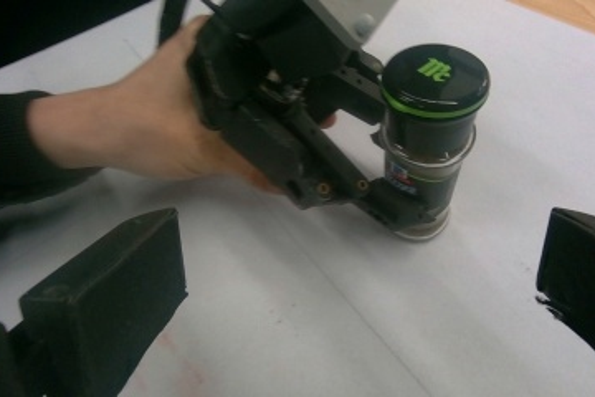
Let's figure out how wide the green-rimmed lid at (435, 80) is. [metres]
0.039 metres

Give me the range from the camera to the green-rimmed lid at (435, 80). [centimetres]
13.3 centimetres

